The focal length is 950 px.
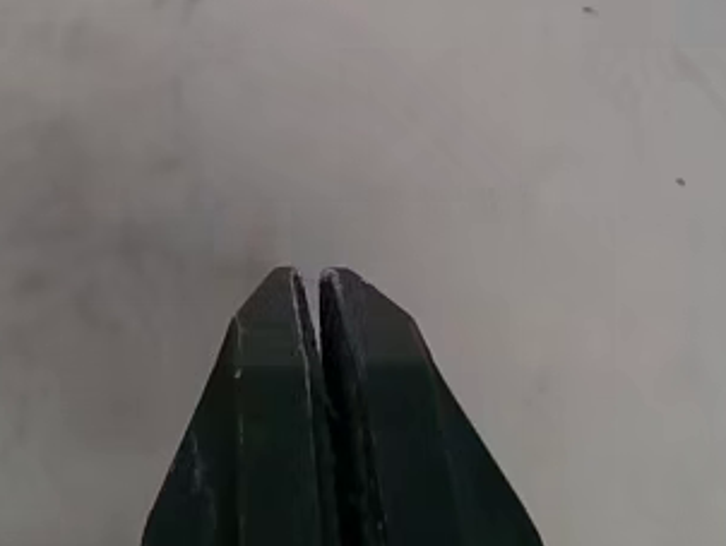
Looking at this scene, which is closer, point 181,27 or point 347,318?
point 347,318

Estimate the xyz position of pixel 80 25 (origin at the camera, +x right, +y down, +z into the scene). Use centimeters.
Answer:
(-4.1, -3.6, 13.3)

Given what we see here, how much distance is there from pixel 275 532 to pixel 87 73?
8.6 cm

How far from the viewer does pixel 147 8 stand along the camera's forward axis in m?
0.138

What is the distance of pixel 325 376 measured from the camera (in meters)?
0.084

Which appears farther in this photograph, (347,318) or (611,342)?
(611,342)

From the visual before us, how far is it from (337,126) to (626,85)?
0.178 feet

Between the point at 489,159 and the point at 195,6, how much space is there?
51 millimetres

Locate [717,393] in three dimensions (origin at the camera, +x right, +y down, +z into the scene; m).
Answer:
(0.048, 0.016, 0.143)

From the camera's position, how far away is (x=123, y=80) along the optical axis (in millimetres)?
133

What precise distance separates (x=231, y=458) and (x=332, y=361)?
0.016 metres

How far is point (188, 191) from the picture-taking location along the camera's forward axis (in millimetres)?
132

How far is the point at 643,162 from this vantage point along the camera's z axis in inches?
6.34

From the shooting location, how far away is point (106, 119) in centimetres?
13.1

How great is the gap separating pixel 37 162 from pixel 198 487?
0.230ft

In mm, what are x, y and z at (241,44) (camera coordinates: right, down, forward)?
(-18, -35, 142)

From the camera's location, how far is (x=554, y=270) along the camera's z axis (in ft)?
0.471

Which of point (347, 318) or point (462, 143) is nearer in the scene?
point (347, 318)

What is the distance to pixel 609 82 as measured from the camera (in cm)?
16.6

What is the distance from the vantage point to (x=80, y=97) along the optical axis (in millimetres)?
130

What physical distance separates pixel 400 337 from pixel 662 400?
0.066 m
